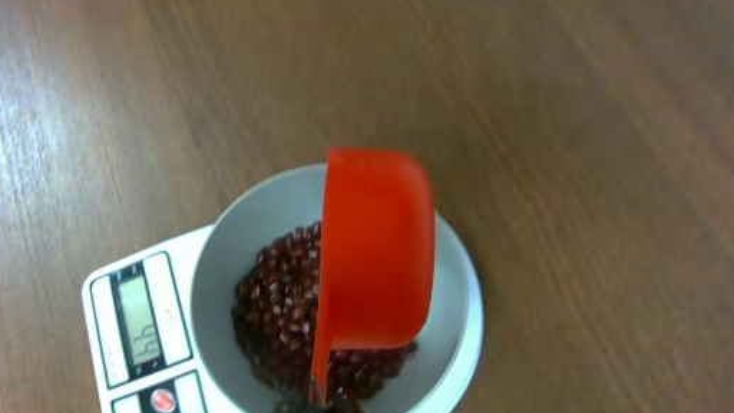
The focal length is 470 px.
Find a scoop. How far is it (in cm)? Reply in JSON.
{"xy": [379, 205], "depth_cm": 10.6}
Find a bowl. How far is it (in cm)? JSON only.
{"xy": [280, 205], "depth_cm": 22.8}
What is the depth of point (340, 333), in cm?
10.5
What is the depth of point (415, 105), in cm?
32.2
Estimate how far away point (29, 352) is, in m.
0.292
